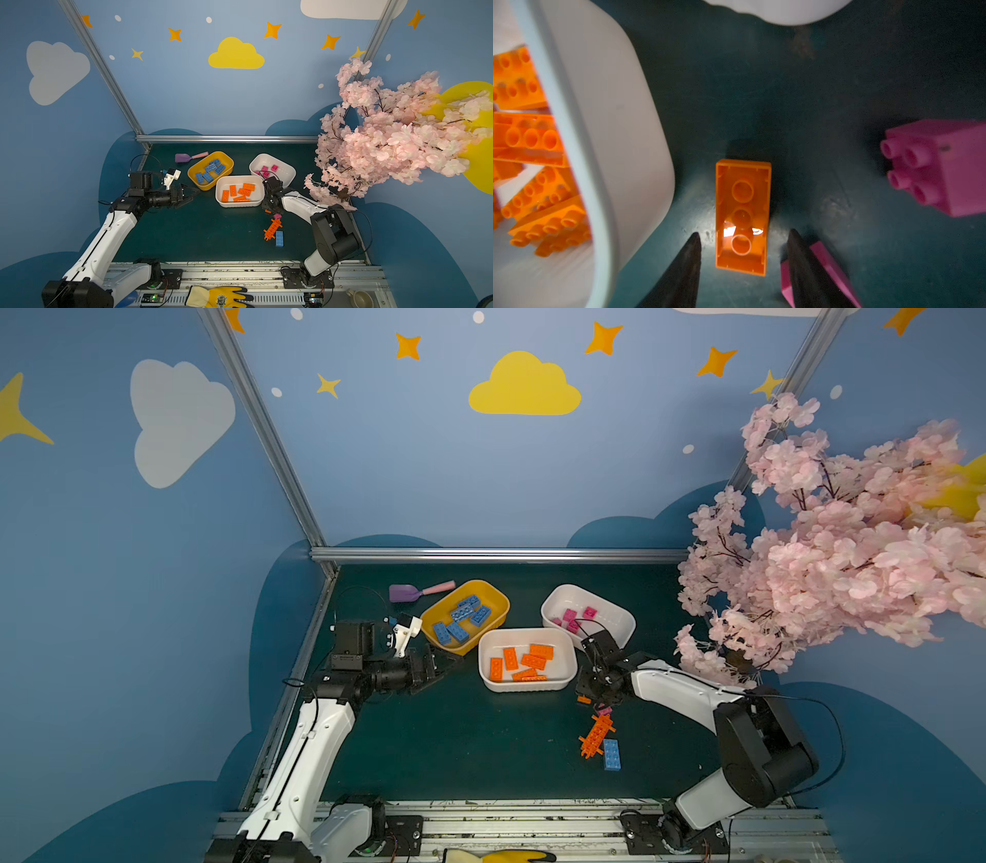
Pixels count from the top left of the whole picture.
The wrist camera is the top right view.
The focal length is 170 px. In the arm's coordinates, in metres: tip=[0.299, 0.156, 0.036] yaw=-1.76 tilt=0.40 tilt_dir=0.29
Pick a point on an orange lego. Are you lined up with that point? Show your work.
Orange lego: pixel (742, 213)
Where the gripper would land: (742, 228)
Gap right in the image ≈ 0.000 m
Gap up in the image ≈ 0.009 m
Image right, in the arm's axes = (cos(yaw), sin(yaw)) = (cos(-1.76), sin(-1.76)) = (-0.188, -0.982)
Image up, in the arm's axes = (-sin(yaw), cos(yaw)) = (0.982, -0.188)
Move = gap right * image right + gap up * image up = 0.000 * (-0.188, -0.982) + 0.009 * (0.982, -0.188) = (0.009, -0.002) m
New position = tip + move = (0.299, 0.156) + (0.009, -0.002) = (0.308, 0.154) m
Distance to move = sqrt(0.009^2 + (-0.002)^2) = 0.009 m
Lined up (within 0.02 m)? 0.009 < 0.02, so yes
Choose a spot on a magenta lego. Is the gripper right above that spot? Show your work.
Magenta lego: pixel (941, 170)
Where the gripper would land: (742, 228)
Gap right in the image ≈ 0.084 m
Gap up in the image ≈ 0.042 m
Image right, in the arm's axes = (cos(yaw), sin(yaw)) = (cos(-1.76), sin(-1.76)) = (-0.188, -0.982)
Image up, in the arm's axes = (-sin(yaw), cos(yaw)) = (0.982, -0.188)
Move = gap right * image right + gap up * image up = 0.084 * (-0.188, -0.982) + 0.042 * (0.982, -0.188) = (0.025, -0.090) m
New position = tip + move = (0.299, 0.156) + (0.025, -0.090) = (0.324, 0.066) m
Distance to move = sqrt(0.025^2 + (-0.090)^2) = 0.093 m
Lined up (within 0.02 m)? 0.093 >= 0.02, so no
